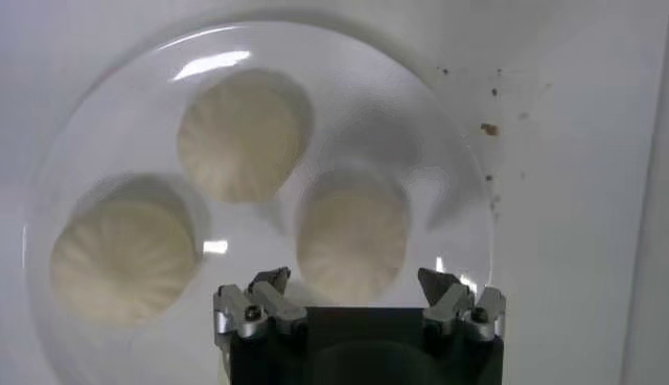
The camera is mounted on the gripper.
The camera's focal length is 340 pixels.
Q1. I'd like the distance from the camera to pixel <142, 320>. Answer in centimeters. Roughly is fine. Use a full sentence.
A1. Pixel <142, 320> has a depth from the camera of 21 cm.

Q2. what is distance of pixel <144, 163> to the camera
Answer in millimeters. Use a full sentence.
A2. The distance between the lens and pixel <144, 163> is 236 mm.

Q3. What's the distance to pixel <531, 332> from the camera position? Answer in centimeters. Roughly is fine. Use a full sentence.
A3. The distance from the camera to pixel <531, 332> is 29 cm.

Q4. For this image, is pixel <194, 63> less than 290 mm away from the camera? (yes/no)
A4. Yes.

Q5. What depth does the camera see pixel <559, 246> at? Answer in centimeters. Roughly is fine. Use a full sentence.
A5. The camera sees pixel <559, 246> at a depth of 28 cm.

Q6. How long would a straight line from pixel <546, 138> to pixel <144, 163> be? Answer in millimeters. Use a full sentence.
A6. Between pixel <546, 138> and pixel <144, 163>, the distance is 306 mm.

